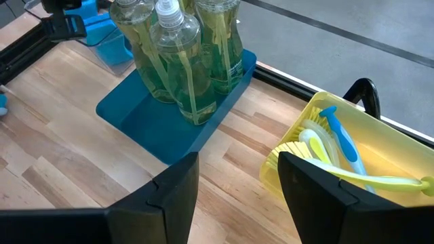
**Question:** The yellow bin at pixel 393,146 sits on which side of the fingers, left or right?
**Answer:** Right

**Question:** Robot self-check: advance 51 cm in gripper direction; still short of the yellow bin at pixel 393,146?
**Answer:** No

